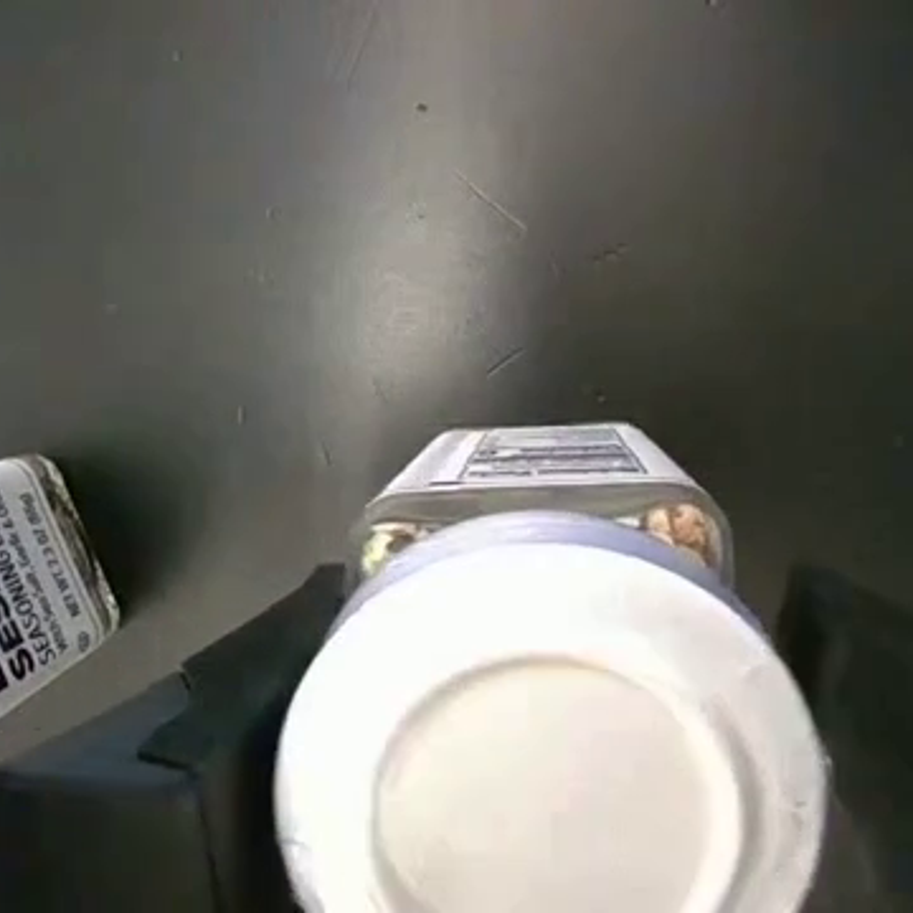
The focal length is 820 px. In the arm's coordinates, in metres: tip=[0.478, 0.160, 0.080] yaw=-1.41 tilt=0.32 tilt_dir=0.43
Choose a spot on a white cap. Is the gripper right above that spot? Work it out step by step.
White cap: at (341, 759)
Where the gripper would land: (570, 610)
Gap right in the image ≈ -0.019 m
Gap up in the image ≈ -0.003 m
Image right, in the arm's axes = (cos(yaw), sin(yaw)) = (cos(-1.41), sin(-1.41)) = (0.160, -0.987)
Image up, in the arm's axes = (-sin(yaw), cos(yaw)) = (0.987, 0.160)
Move = gap right × image right + gap up × image up = -0.019 × (0.160, -0.987) + (-0.003) × (0.987, 0.160) = (-0.006, 0.018) m
New position = tip + move = (0.478, 0.160) + (-0.006, 0.018) = (0.472, 0.178) m
Length of the move = √((-0.006)² + 0.018²) = 0.019 m
Lined up (within 0.02 m)? 0.019 < 0.02, so yes
